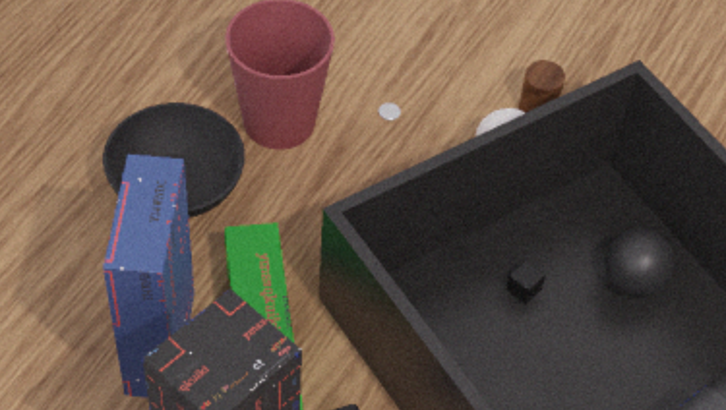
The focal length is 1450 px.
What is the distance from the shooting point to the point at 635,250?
3.766 ft

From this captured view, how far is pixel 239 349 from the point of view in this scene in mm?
887

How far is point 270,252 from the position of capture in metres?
1.149

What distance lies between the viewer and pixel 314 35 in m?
1.233

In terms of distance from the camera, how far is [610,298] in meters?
1.182

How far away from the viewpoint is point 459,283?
3.883 feet

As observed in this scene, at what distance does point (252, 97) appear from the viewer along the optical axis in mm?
1205

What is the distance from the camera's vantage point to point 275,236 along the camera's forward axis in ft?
3.801
